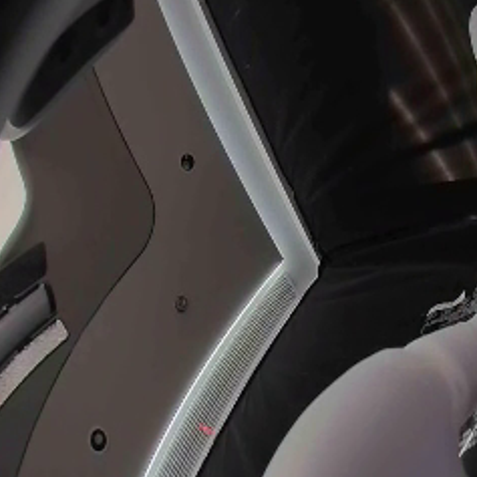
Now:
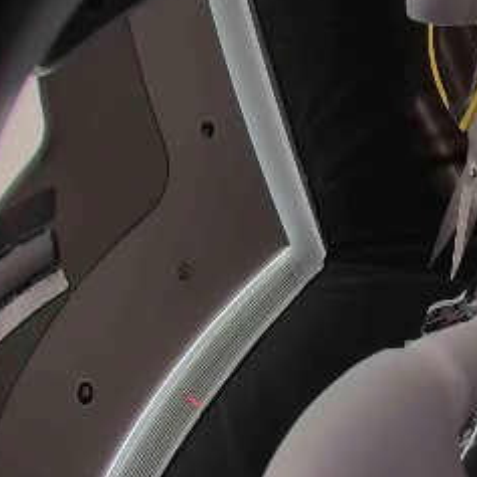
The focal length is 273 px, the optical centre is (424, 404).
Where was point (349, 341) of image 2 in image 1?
[351, 343]
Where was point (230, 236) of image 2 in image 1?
[223, 262]
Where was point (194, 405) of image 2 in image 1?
[206, 433]
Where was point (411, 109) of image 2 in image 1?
[387, 103]
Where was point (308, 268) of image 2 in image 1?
[304, 279]
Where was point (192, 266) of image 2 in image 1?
[189, 298]
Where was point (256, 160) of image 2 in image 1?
[239, 182]
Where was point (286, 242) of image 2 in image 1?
[279, 258]
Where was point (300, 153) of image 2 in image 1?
[282, 168]
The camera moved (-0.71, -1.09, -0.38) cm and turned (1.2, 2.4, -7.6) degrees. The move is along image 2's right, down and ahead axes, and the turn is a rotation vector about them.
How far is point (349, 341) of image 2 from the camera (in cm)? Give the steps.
In image 1: (351, 343)
Lens distortion: too large to triangulate
Estimated depth ≈ 110.0 cm
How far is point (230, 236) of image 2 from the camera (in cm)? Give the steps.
In image 1: (223, 262)
Lens distortion: too large to triangulate
Estimated depth ≈ 105.7 cm
